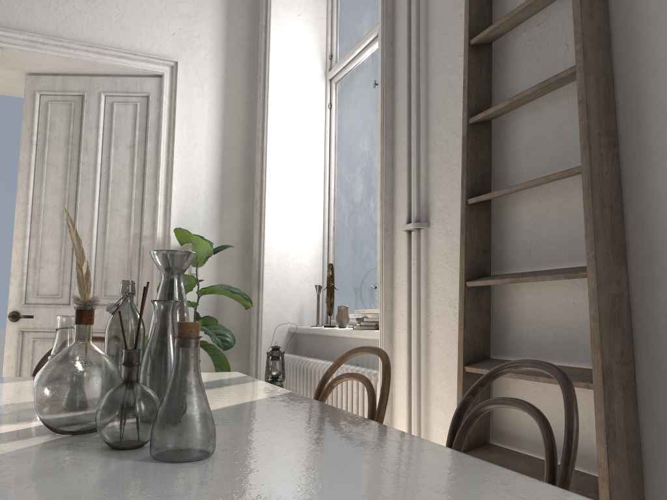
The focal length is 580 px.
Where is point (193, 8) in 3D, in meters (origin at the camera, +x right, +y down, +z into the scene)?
(-1.09, -1.93, 4.50)

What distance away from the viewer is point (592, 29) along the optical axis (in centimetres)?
142

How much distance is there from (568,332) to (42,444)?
1.25 m

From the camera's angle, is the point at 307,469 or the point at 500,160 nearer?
the point at 307,469

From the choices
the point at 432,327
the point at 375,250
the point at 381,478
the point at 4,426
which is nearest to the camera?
the point at 381,478

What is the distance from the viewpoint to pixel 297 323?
4.21 m

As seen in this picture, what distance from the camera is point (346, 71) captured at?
4230 millimetres

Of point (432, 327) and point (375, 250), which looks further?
point (375, 250)

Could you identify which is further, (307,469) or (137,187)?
(137,187)

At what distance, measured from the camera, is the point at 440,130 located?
84.3 inches

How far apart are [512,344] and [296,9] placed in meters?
3.58

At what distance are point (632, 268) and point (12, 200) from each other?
44.9 m

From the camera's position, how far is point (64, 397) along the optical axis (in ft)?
3.38

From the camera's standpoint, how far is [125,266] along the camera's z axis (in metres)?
4.23

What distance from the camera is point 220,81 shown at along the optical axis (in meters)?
4.54

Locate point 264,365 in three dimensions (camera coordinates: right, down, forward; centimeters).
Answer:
(-49, 78, 409)

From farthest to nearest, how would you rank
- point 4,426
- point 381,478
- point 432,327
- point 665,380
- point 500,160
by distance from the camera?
1. point 432,327
2. point 500,160
3. point 665,380
4. point 4,426
5. point 381,478

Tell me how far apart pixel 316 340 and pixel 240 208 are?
1.28m

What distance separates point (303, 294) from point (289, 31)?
6.59 feet

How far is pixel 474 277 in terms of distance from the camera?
1.79 metres

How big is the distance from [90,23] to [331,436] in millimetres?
4098

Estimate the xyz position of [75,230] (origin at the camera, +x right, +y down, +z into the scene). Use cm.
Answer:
(-53, -5, 120)

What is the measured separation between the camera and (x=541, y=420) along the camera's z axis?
3.62 ft
